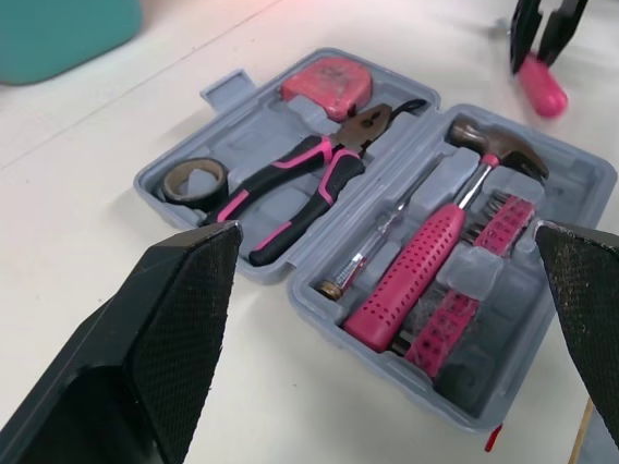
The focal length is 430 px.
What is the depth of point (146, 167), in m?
0.282
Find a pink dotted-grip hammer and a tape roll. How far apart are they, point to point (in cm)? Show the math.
Pink dotted-grip hammer: at (374, 322), depth ≈ 21.8 cm
Tape roll: at (204, 202), depth ≈ 27.3 cm
Gap across the image ≈ 12.2 cm
Depth gap = 27.3 - 21.8 = 5.5 cm
Straight-line distance = √(gap across the image² + depth gap²) = √(12.2² + 5.5²) = 13.4 cm
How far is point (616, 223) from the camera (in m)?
0.284
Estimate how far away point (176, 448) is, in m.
0.068
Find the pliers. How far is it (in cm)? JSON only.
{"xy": [340, 150], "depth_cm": 29.4}
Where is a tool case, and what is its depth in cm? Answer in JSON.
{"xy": [255, 126], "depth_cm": 32.6}
